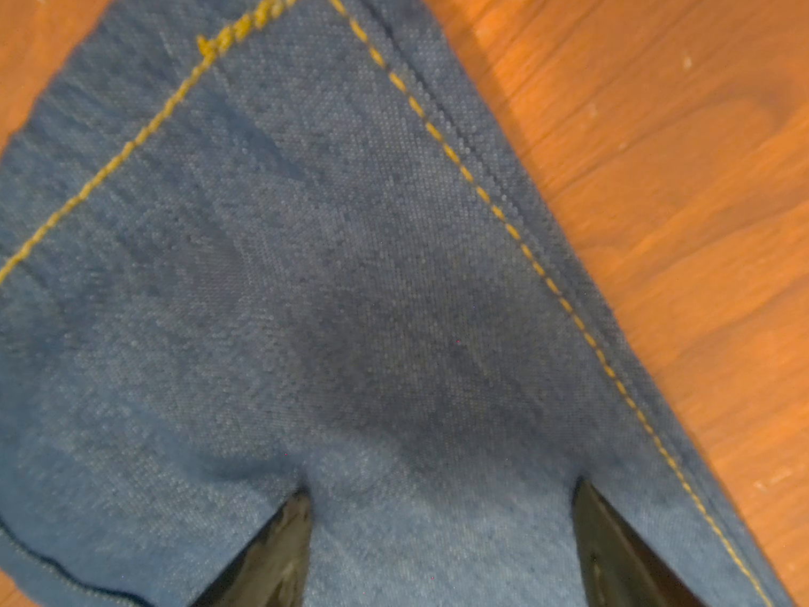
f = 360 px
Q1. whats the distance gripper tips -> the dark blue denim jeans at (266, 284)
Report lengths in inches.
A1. 2.6

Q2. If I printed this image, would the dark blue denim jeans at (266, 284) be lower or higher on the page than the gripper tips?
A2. higher

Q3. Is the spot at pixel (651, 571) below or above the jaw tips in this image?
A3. below

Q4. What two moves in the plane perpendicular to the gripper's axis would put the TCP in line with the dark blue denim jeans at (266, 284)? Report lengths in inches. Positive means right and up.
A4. (-1.4, 2.2)

